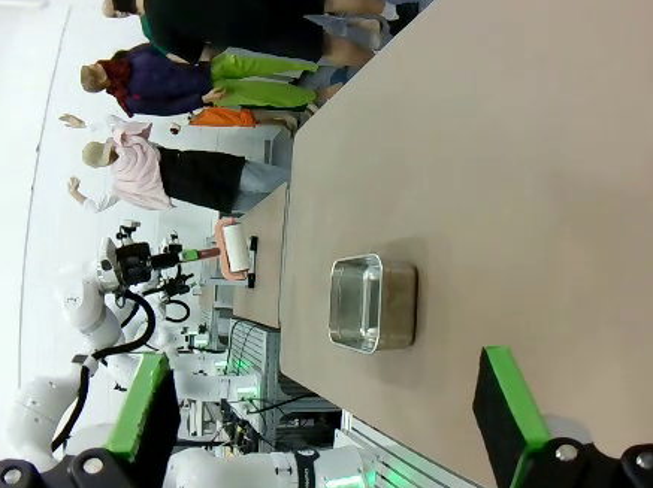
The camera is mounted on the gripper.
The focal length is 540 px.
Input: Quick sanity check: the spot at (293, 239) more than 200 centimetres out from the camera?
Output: nope
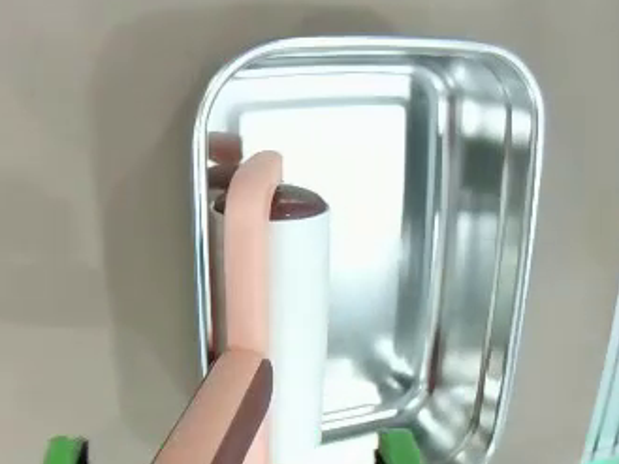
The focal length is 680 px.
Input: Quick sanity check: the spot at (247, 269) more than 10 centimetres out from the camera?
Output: yep
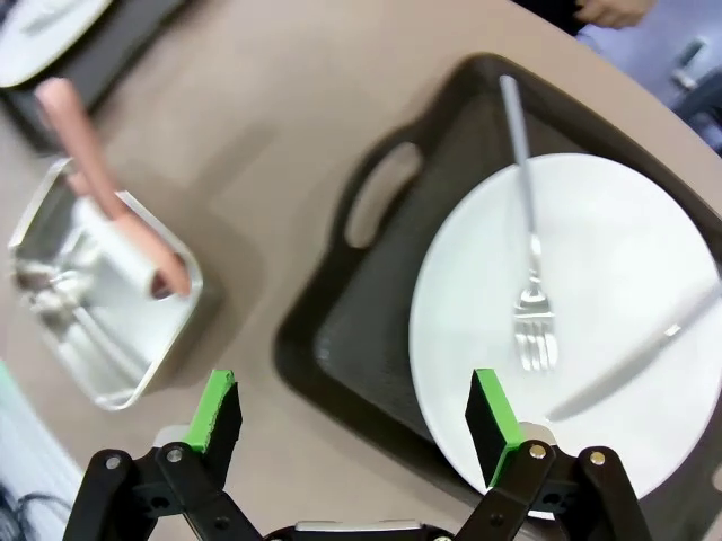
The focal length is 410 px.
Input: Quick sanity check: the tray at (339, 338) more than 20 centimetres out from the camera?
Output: yep
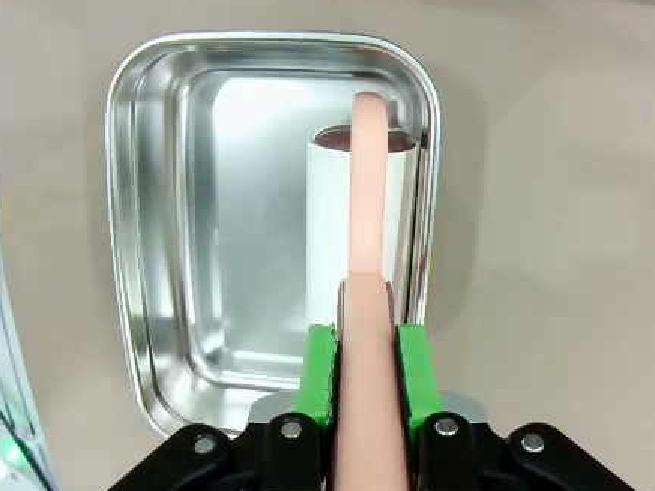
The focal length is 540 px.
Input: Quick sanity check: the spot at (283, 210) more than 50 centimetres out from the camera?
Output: nope
